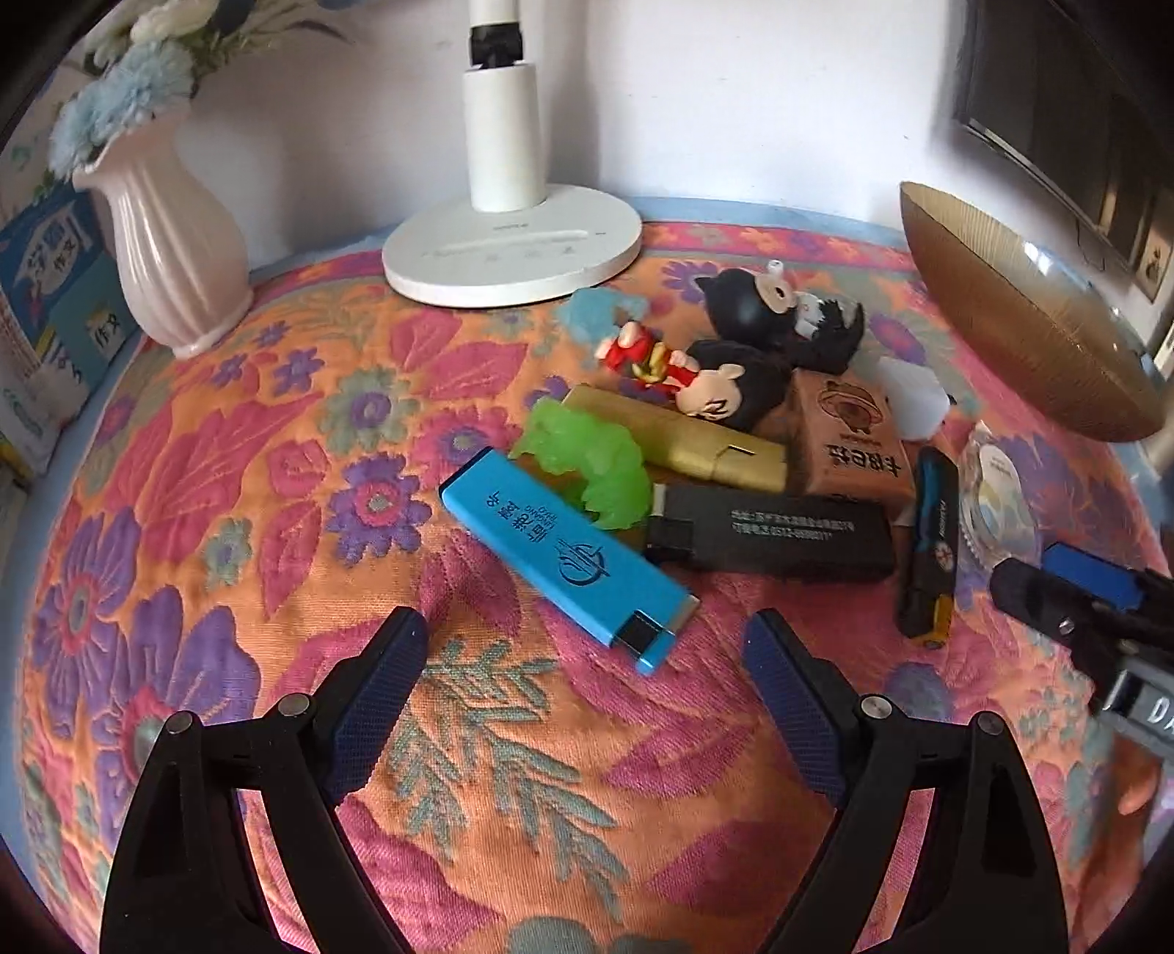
- Suppose the green translucent toy at pixel (595, 463) leans over sideways onto the black-and-blue utility knife at pixel (932, 544). Which side of the green translucent toy at pixel (595, 463) should be propped, right or left, camera's view?
= right
- For someone standing across from the camera and looking straight back at it, is the black lighter at pixel (778, 536) to the left or right of the green translucent toy at pixel (595, 463)?
= left
